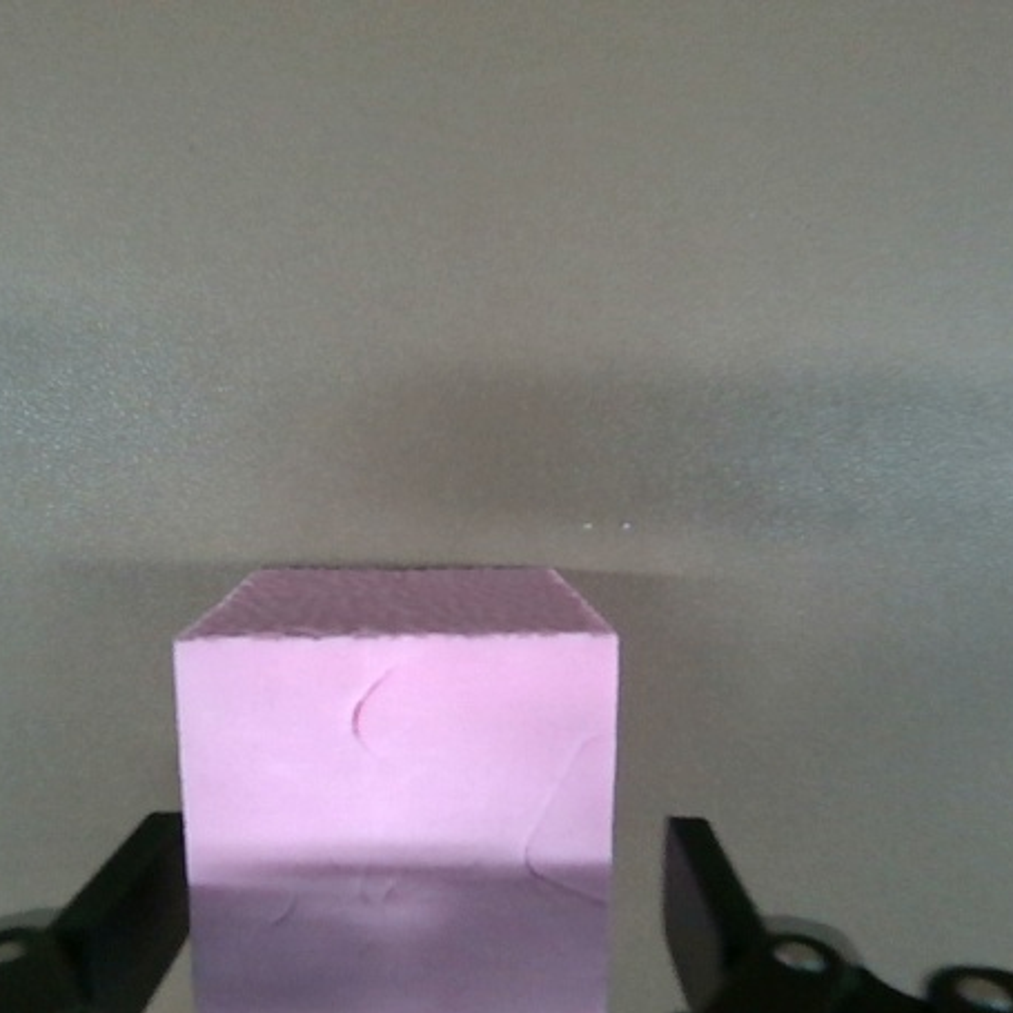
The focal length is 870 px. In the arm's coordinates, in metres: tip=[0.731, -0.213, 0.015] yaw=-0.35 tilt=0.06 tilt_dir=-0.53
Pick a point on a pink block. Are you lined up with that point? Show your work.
Pink block: at (397, 733)
Where the gripper would land: (427, 870)
Gap right in the image ~ -0.003 m
Gap up in the image ~ 0.040 m
Image right, in the arm's axes = (cos(yaw), sin(yaw)) = (cos(-0.35), sin(-0.35)) = (0.939, -0.343)
Image up, in the arm's axes = (-sin(yaw), cos(yaw)) = (0.343, 0.939)
Move = gap right * image right + gap up * image up = -0.003 * (0.939, -0.343) + 0.040 * (0.343, 0.939) = (0.011, 0.039) m
New position = tip + move = (0.731, -0.213) + (0.011, 0.039) = (0.742, -0.174) m
Length of the move = sqrt(0.011**2 + 0.039**2) = 0.041 m
Lined up (within 0.02 m)? 0.041 >= 0.02, so no
